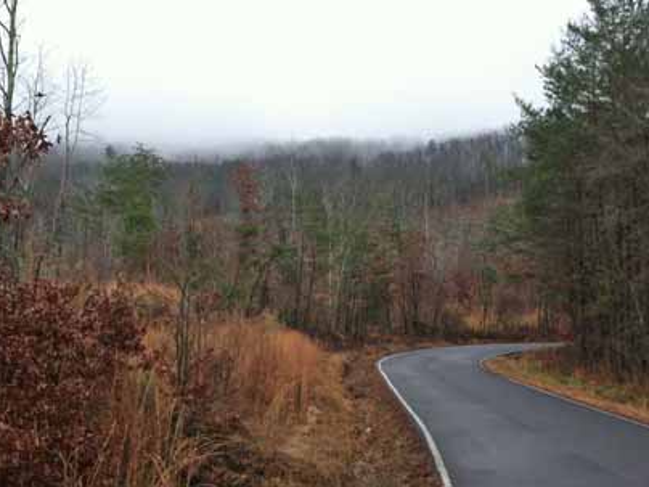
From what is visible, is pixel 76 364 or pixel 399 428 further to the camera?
pixel 399 428

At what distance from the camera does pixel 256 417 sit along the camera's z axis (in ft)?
36.0

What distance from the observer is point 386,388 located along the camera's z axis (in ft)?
63.5

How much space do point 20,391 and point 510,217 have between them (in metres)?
52.2

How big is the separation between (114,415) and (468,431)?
25.9 ft

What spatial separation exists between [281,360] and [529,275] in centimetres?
2037

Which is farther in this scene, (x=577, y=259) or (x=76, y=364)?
(x=577, y=259)

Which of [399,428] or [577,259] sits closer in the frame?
[399,428]

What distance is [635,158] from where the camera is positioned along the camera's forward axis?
17.5 meters

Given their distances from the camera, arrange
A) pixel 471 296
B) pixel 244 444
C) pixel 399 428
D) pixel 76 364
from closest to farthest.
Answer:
pixel 76 364 → pixel 244 444 → pixel 399 428 → pixel 471 296

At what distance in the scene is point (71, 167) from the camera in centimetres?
2268

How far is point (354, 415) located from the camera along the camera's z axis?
49.7 ft

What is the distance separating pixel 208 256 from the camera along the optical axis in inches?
387

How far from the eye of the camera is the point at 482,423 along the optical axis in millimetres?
12602

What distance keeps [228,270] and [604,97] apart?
1823cm

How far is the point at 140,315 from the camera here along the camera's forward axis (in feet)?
29.3

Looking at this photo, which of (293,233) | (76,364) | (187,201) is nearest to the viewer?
(76,364)

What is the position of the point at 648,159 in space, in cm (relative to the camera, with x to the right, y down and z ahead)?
(976, -252, 1828)

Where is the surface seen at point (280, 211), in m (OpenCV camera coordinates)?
(-3.02, -2.22, 43.41)

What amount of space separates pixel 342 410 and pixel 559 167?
15.0 m

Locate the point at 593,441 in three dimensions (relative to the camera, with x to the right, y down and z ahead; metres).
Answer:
(4.60, 3.38, 10.42)

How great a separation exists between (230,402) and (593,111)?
1953 centimetres

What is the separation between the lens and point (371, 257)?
153 feet
